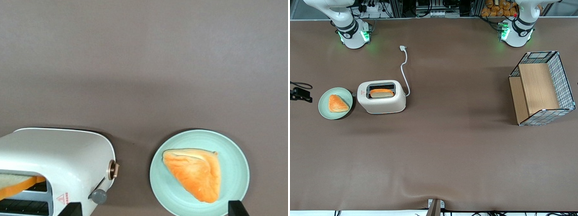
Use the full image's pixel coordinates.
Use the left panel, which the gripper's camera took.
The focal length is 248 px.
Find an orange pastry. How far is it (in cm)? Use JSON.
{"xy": [194, 172], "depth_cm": 47.1}
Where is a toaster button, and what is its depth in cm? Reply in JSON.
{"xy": [99, 196], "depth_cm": 38.5}
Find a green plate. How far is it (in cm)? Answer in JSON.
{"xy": [235, 173], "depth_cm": 50.6}
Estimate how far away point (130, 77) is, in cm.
49.1
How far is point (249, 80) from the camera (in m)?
0.477
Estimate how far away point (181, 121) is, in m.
0.502
